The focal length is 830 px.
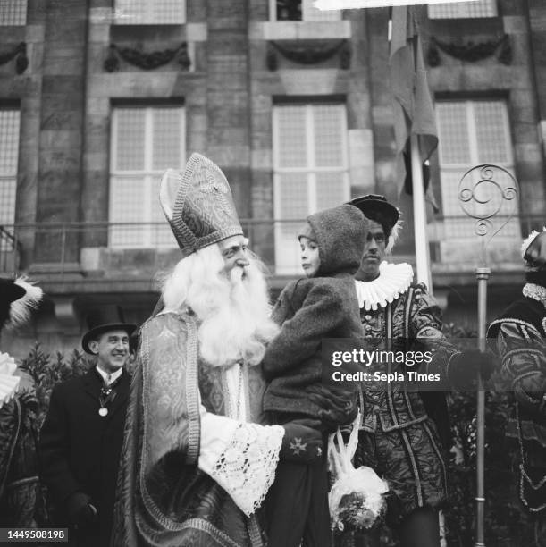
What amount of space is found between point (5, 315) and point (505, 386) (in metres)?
2.80

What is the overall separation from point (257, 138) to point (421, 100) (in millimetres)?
6518

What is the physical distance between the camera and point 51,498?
4656 millimetres

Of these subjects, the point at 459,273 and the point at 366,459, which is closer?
the point at 366,459

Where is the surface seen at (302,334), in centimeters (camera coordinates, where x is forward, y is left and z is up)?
(314, -11, -23)

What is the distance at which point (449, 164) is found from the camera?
12.4 meters

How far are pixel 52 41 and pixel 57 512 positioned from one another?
913 centimetres

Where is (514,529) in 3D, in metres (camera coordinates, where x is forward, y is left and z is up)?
(5.29, -1.54, -1.64)

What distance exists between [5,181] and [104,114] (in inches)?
69.8

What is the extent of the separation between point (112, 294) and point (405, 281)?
318 inches

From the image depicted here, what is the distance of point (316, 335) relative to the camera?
3.15m

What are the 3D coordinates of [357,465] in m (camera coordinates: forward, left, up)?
(3.85, -0.39, -0.89)

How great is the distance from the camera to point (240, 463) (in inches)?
118

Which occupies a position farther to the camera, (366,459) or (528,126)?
(528,126)

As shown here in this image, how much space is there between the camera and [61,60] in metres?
12.4

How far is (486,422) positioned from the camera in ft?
18.3

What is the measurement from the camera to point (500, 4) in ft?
36.4

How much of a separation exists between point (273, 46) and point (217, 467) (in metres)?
10.5

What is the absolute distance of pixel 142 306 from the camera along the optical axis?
38.7 ft

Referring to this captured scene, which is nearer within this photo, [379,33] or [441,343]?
[441,343]

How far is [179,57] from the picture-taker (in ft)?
41.4
